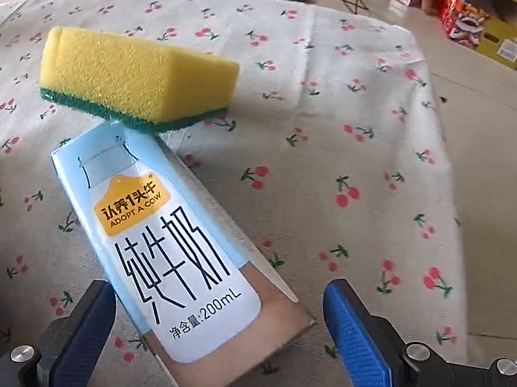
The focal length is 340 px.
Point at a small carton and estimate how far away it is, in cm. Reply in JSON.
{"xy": [210, 307], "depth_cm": 10.0}
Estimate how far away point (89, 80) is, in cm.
10.8
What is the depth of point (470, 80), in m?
0.65
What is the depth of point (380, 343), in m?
0.08
